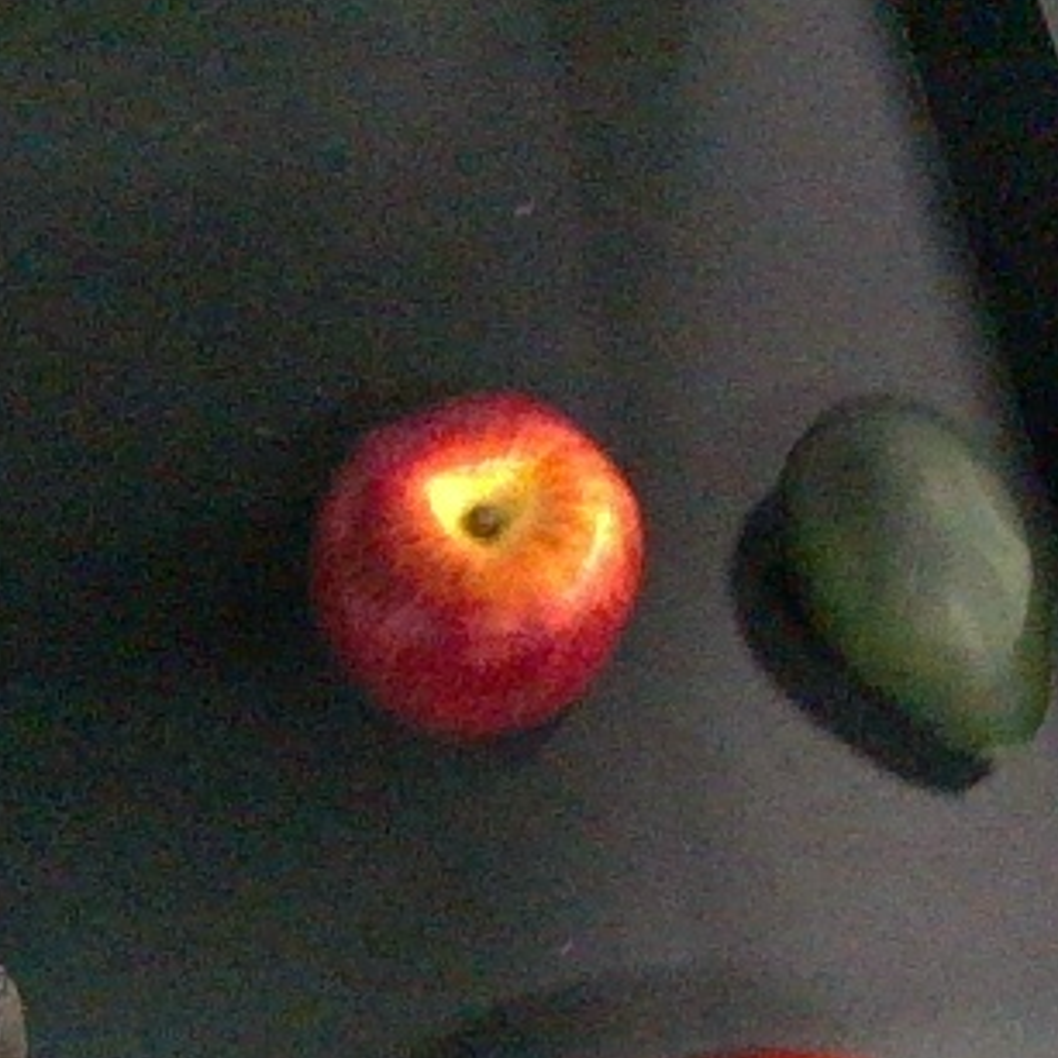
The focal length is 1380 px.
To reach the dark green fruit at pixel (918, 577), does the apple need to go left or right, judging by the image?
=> right
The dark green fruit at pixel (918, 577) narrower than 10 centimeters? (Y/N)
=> Y
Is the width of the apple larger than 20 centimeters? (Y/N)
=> N
